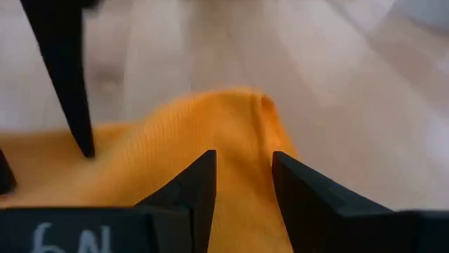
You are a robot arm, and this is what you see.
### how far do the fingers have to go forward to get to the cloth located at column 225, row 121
approximately 3.4 centimetres

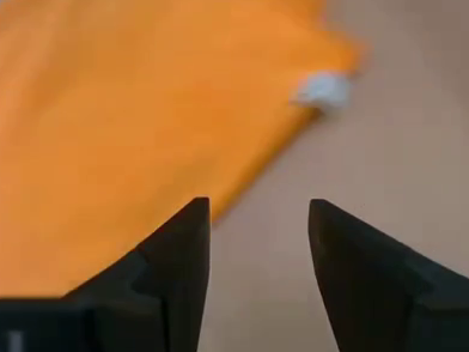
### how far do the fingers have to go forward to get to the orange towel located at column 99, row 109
approximately 11.5 centimetres

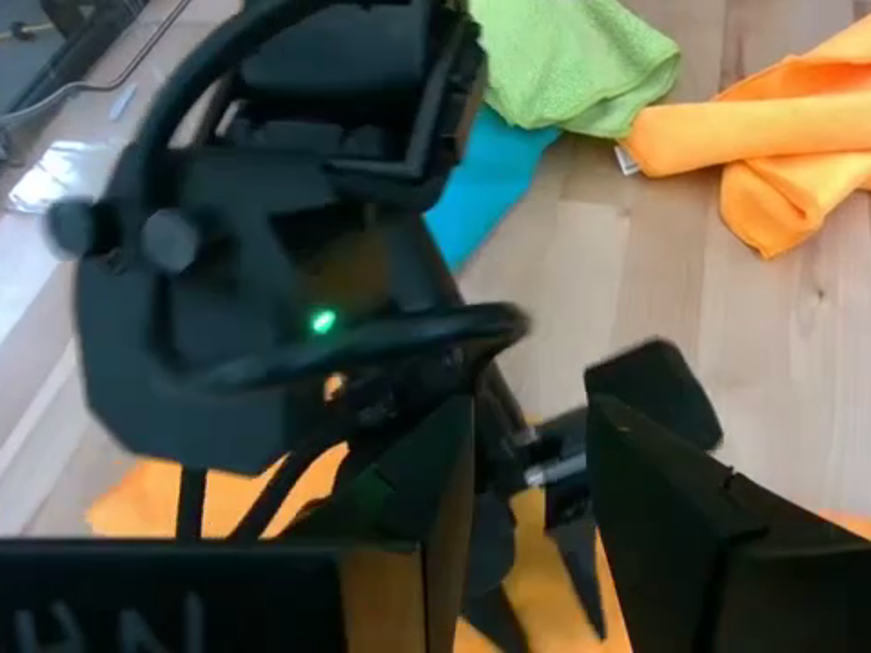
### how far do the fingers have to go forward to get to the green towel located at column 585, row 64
approximately 33.3 centimetres

